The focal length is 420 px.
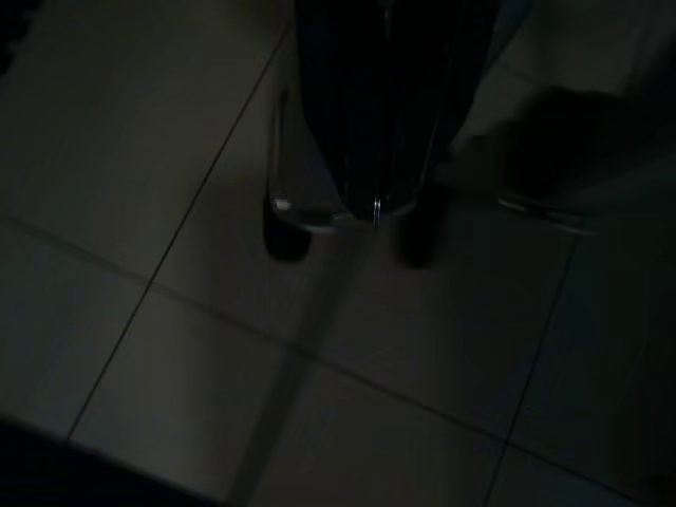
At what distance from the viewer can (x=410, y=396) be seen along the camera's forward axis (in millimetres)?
635

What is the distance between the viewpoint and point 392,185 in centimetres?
8.8

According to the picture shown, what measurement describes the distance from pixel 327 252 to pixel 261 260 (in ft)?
0.33

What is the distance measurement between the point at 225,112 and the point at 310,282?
284mm

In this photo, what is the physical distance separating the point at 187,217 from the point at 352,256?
248 millimetres

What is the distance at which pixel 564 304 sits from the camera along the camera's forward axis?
673 millimetres

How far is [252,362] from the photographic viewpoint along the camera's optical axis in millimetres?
606

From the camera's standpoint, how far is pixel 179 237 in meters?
0.60

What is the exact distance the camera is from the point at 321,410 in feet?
2.02

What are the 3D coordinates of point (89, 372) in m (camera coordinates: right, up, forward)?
(-0.347, -0.154, 0.576)

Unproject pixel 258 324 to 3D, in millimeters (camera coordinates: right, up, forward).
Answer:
(-118, -93, 611)

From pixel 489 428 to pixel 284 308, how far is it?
1.208ft

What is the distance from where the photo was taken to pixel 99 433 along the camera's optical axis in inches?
22.51

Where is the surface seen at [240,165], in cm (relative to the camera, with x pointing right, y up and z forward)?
(-14.7, 14.2, 62.1)

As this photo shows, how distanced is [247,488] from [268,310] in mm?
255

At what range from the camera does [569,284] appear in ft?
2.21

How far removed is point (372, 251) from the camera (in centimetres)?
63.8

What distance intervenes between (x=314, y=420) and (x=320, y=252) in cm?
24.7
